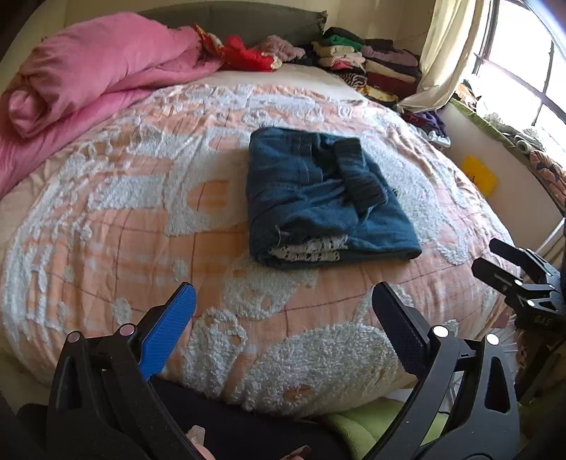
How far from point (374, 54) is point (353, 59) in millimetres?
234

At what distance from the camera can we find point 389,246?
7.91 inches

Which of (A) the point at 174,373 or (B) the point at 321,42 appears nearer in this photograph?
(A) the point at 174,373

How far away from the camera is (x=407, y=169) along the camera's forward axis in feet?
1.187

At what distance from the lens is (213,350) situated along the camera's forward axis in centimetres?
14.7

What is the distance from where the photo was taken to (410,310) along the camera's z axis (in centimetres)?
7.6

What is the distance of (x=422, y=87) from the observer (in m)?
1.283

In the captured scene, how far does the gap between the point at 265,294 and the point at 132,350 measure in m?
0.132

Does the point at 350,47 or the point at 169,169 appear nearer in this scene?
the point at 169,169

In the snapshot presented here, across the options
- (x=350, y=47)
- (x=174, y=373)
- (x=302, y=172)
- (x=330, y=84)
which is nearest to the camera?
(x=174, y=373)

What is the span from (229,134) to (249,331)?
0.298 meters

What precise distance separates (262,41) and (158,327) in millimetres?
2002

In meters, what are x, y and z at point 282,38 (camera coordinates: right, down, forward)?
(0.002, -1.645, 1.390)

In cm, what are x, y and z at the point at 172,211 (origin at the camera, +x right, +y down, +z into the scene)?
(-11.5, -1.6, 20.8)

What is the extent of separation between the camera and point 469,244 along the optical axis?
260 millimetres

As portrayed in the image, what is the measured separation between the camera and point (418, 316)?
0.235ft

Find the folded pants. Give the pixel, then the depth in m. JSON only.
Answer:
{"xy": [318, 197], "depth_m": 0.180}

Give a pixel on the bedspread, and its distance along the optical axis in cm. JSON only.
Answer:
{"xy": [105, 212], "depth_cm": 18.6}

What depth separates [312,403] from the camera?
0.504 ft
